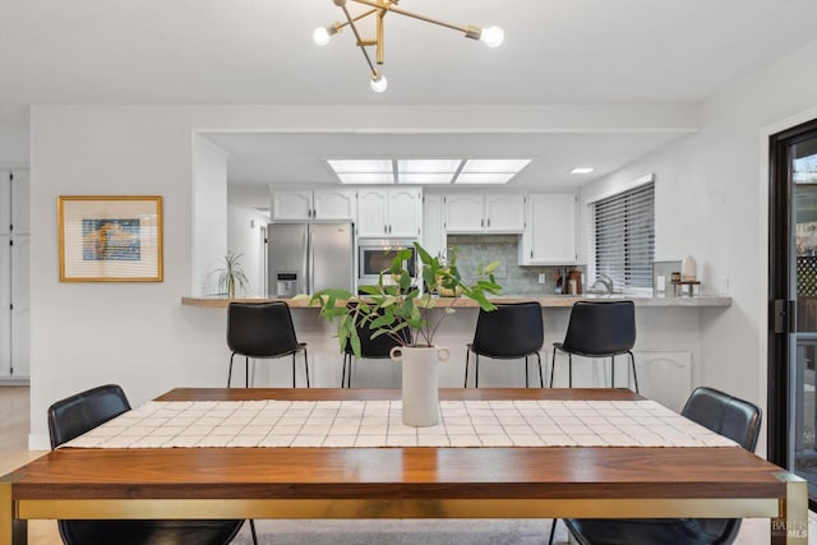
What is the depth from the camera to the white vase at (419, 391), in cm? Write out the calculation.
Opposite edges: (419, 346), (419, 427)
Real size parallel to the image plane ≈ 24.0 cm
Size in pixels = 427 - 346 = 81 px
Focal length ≈ 460 px
Depth = focal length · real size / size in pixels = 460 · 24.0 / 81 = 136.3 cm
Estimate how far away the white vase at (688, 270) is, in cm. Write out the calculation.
Opposite edges: (688, 255), (689, 281)
Real size parallel to the image plane ≈ 17.9 cm
Size in pixels = √((689 - 688)² + (281 - 255)²) = 26 px
Depth = focal length · real size / size in pixels = 460 · 17.9 / 26 = 316.7 cm
